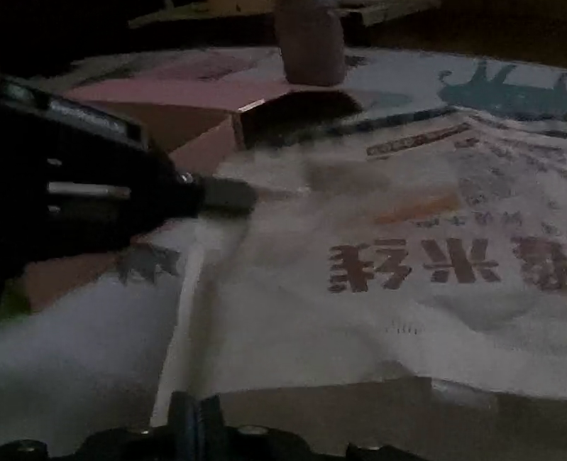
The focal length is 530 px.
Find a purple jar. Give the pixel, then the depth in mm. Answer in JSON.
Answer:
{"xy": [311, 33], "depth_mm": 679}

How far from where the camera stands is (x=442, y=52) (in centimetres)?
84.3

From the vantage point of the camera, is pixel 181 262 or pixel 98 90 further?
pixel 98 90

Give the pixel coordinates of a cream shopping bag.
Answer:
(471, 281)

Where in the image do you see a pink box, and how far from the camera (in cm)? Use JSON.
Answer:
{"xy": [187, 111], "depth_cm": 48.8}

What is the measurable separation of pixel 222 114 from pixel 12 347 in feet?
0.876

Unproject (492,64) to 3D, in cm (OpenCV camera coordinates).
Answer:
(33.6, -26.3, 75.6)

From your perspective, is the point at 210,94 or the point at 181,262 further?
the point at 210,94

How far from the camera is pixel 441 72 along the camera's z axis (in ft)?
2.408

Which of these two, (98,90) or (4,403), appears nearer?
(4,403)

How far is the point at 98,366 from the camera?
0.281m

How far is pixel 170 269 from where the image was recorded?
0.362m

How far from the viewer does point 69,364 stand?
285 millimetres

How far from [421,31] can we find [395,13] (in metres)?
0.065

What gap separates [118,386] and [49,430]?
46mm

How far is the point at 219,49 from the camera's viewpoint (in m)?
1.058

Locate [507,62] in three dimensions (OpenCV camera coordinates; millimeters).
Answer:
(366, -271, 763)

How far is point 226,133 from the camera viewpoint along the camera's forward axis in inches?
17.48

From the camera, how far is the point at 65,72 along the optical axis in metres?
1.184

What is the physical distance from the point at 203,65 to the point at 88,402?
2.594 feet
